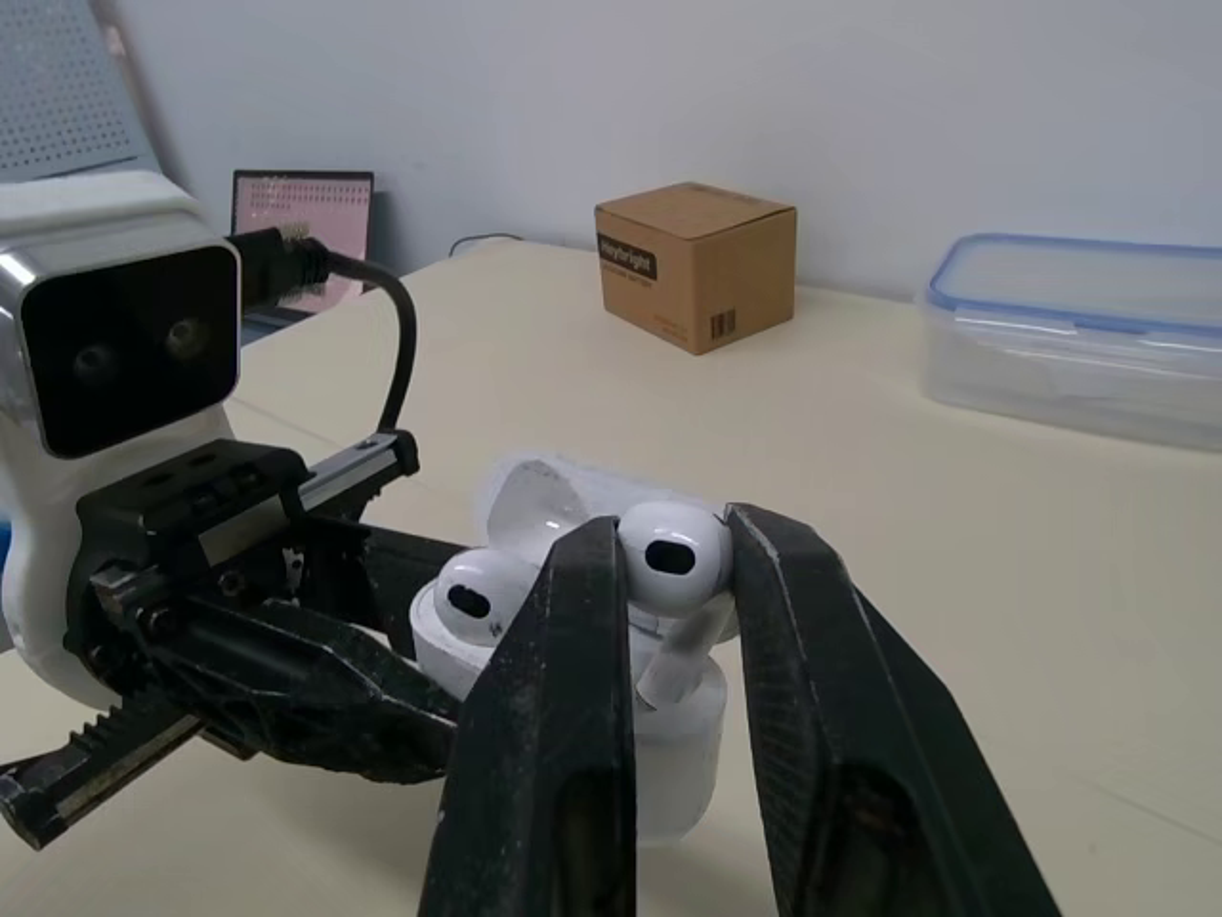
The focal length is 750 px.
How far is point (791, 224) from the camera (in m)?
0.58
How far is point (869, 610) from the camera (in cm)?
7.2
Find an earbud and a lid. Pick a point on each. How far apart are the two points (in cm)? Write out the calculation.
Earbud: pixel (482, 591), depth ~ 11.0 cm
Lid: pixel (718, 214), depth ~ 58.2 cm
Gap in the image plane ~ 23.5 cm
Depth gap = 58.2 - 11.0 = 47.2 cm
Distance = sqrt(gap in the image plane**2 + depth gap**2) = sqrt(23.5**2 + 47.2**2) = 52.7 cm
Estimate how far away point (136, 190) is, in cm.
14.2
